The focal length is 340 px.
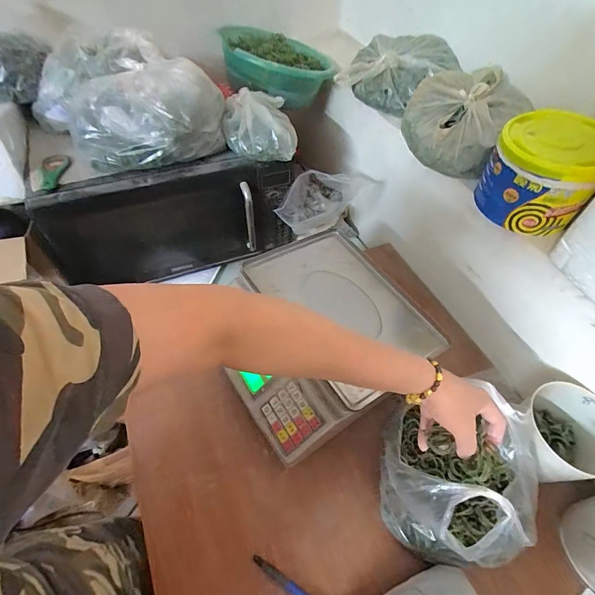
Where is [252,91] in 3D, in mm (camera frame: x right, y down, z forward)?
(-87, -397, 655)

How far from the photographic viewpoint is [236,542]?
1.456 ft

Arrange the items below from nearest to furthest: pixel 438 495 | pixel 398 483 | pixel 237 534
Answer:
pixel 438 495 → pixel 398 483 → pixel 237 534

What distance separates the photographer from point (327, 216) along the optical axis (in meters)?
0.79

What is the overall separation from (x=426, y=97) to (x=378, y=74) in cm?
16.9

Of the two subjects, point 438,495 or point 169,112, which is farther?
point 169,112

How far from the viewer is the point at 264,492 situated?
47.7 cm

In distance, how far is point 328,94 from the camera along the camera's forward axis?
0.74 metres

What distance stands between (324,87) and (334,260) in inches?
16.60

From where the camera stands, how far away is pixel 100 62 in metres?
0.55

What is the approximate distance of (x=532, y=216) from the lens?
457mm

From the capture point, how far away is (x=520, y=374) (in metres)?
0.55

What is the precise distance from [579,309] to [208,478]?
55.3 centimetres

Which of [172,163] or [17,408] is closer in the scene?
[17,408]

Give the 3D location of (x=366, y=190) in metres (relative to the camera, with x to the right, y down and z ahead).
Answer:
(0.168, -0.259, 0.826)

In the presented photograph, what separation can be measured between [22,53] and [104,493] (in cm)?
114.8

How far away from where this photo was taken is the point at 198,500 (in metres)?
0.48

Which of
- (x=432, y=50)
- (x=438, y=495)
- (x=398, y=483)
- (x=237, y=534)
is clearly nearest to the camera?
(x=438, y=495)

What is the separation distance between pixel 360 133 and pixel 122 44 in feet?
1.57

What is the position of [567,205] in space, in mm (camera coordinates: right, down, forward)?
(345, -117, 434)

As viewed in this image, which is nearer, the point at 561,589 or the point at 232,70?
the point at 561,589

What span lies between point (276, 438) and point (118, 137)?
0.51 metres

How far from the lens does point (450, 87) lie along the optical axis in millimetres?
525
